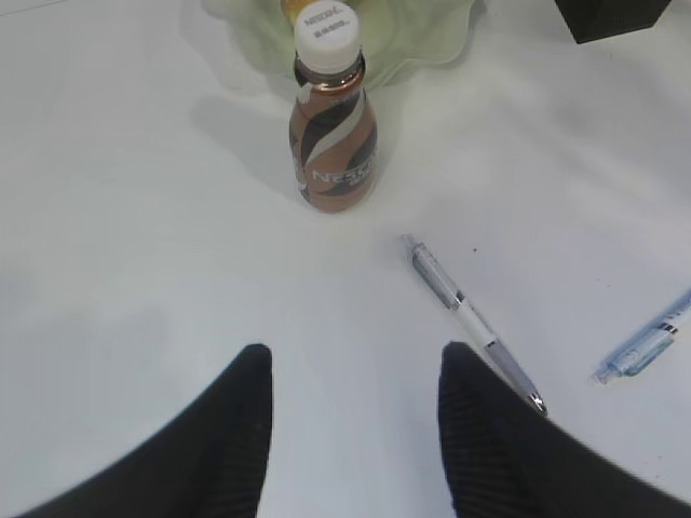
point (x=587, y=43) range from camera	45.3 cm
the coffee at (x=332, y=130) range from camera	30.2 cm
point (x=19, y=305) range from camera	37.4 cm
